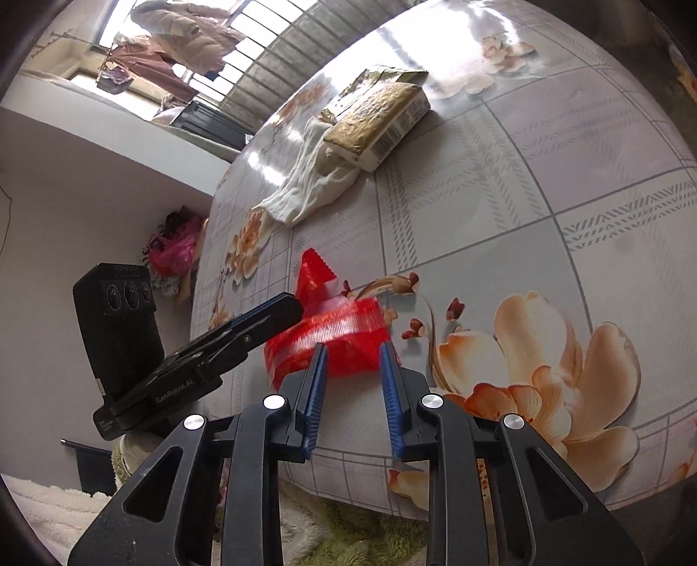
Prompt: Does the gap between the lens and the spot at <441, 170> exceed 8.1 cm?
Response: Yep.

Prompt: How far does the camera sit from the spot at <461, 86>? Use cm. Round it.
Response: That's 15 cm.

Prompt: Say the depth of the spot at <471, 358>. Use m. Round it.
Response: That's 0.11 m.

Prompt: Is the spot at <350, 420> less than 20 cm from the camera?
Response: Yep.

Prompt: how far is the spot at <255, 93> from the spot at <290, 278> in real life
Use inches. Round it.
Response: The distance is about 98 in.

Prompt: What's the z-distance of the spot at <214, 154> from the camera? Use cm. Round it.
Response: Roughly 123 cm from the viewpoint.

